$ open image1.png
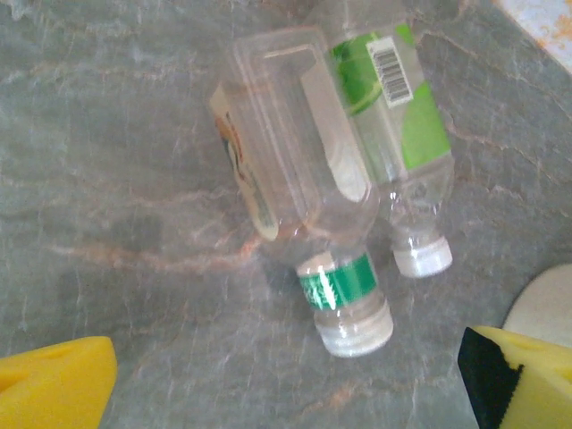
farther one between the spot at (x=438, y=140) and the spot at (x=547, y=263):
The spot at (x=547, y=263)
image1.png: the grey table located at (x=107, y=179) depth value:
7.0 inches
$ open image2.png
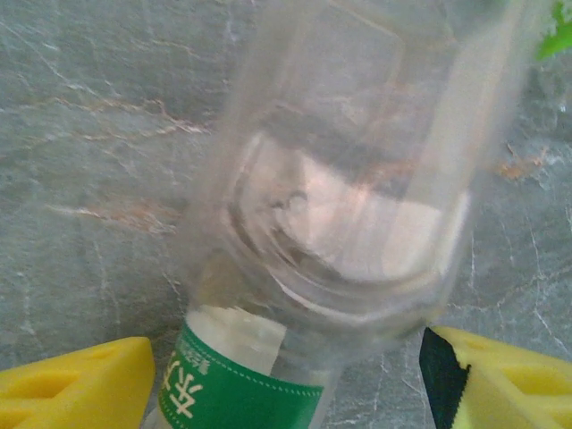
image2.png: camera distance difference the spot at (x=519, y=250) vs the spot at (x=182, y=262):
0.9 inches
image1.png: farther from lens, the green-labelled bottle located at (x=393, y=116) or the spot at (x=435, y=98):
The spot at (x=435, y=98)
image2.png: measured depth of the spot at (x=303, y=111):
4.7 inches
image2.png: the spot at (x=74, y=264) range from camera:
4.2 inches
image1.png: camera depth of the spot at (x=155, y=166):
7.3 inches
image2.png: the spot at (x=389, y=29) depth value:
4.9 inches
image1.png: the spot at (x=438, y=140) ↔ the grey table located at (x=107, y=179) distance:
6.9 inches
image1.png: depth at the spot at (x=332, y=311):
7.0 inches
